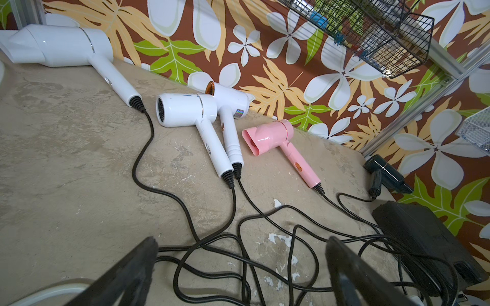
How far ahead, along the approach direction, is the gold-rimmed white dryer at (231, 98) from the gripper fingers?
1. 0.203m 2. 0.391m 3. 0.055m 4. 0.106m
2
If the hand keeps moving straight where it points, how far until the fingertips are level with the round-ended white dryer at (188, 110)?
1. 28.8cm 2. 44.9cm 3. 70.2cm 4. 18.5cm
1
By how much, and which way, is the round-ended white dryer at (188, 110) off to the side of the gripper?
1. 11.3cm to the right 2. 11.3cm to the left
2
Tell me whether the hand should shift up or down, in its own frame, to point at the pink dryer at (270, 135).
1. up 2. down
2
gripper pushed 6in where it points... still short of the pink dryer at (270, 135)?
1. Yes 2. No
1
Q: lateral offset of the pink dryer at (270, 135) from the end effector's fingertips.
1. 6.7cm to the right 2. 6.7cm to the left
1
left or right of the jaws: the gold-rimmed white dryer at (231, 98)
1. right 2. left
2
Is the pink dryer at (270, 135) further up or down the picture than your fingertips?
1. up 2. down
1
